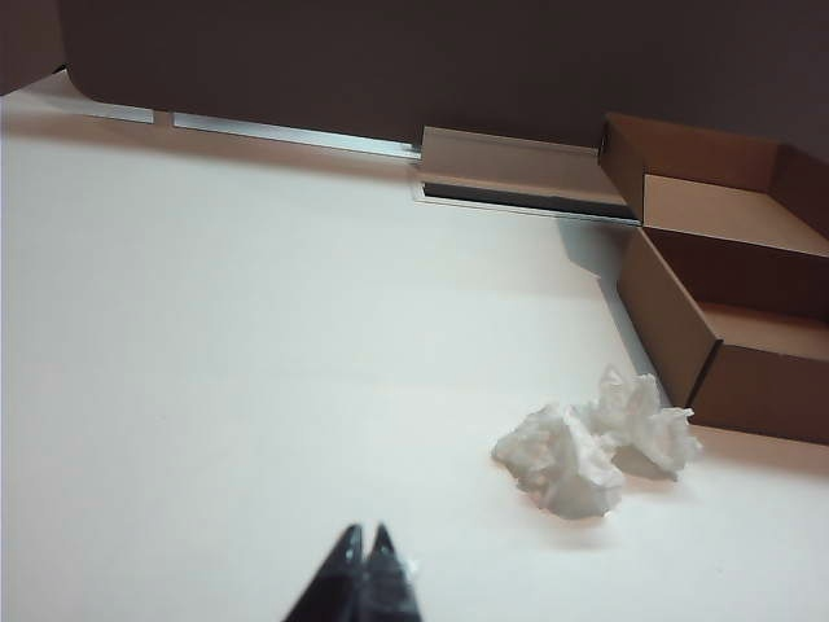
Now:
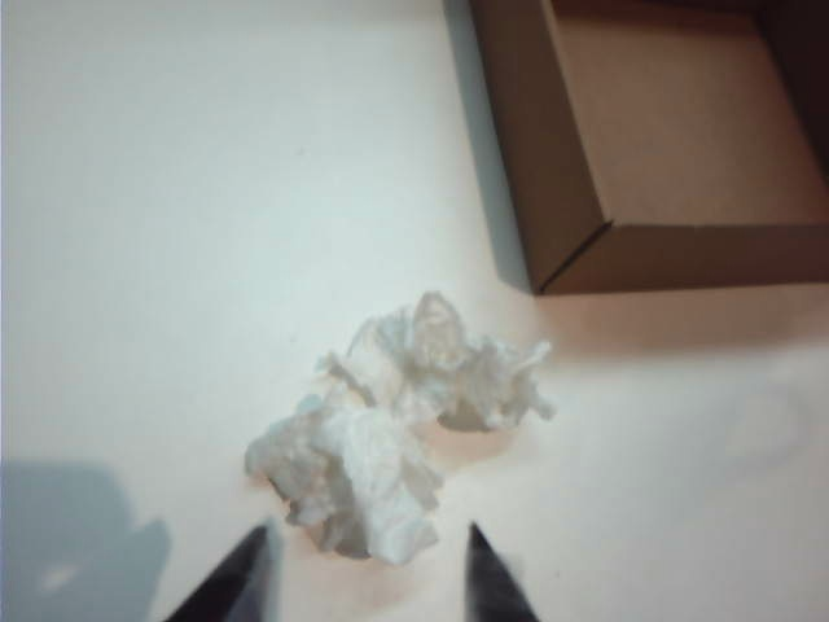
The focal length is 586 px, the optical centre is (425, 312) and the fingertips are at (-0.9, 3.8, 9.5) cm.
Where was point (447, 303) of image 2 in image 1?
[620, 375]
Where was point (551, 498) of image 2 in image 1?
[708, 526]
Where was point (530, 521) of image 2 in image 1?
[692, 535]
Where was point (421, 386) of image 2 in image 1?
[604, 434]
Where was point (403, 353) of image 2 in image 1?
[590, 420]
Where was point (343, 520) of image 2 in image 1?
[557, 477]
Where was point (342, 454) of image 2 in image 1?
[562, 423]
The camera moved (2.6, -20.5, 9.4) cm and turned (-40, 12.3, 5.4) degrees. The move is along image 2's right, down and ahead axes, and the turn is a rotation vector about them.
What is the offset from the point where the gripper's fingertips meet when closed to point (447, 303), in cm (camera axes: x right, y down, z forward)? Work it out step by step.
Match in image 1: (620, 375)
Lens distortion: small
Without the rotation = (620, 375) rotated by (40, -12.3, -5.4) degrees = (491, -91)
Shift in y = -91 - 303 = -394 px
Pixels from centre = -91 - 312 = -403 px
Depth = (focal length * move down - pixels from centre * move ahead) / shift = (586 * (-20.5) - (-403) * 9.4) / (-394) = (-12013 - (-3788.2)) / (-394) = -8224.8 / (-394) = 20.9 cm
Right of the camera = (x - centre x) * depth / focal length = (447 - 425) * 20.9 / 586 = 0.8 cm
Down from the camera = (y - centre y) * depth / focal length = (303 - 312) * 20.9 / 586 = -0.3 cm
From the fingertips = (right, down, depth) - fingertips = (0.8, -0.3, 20.9) - (-0.9, 3.8, 9.5) = (1.7, -4.1, 11.4) cm
Between the fingers? no
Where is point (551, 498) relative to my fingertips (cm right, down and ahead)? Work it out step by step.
Match in image 1: (708, 526)
Lens distortion: small
Without the rotation = (708, 526) rotated by (40, -12.3, -5.4) degrees = (562, 77)
Shift in y = 77 - 498 = -421 px
Pixels from centre = 77 - 312 = -235 px
Depth = (focal length * move down - pixels from centre * move ahead) / shift = (586 * (-20.5) - (-235) * 9.4) / (-421) = (-12013 - (-2209)) / (-421) = -9804 / (-421) = 23.3 cm
Right of the camera = (x - centre x) * depth / focal length = (551 - 425) * 23.3 / 586 = 5.0 cm
Down from the camera = (y - centre y) * depth / focal length = (498 - 312) * 23.3 / 586 = 7.4 cm
From the fingertips = (right, down, depth) - fingertips = (5.0, 7.4, 23.3) - (-0.9, 3.8, 9.5) = (5.9, 3.6, 13.8) cm
Between the fingers? no
